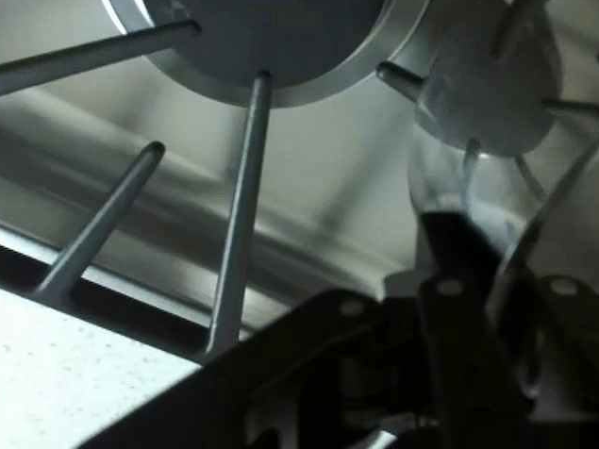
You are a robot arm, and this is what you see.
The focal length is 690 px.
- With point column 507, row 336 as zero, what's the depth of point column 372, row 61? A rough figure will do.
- 159 mm
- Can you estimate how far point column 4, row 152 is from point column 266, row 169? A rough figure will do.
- 110 mm
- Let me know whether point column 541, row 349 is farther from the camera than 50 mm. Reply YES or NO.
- YES
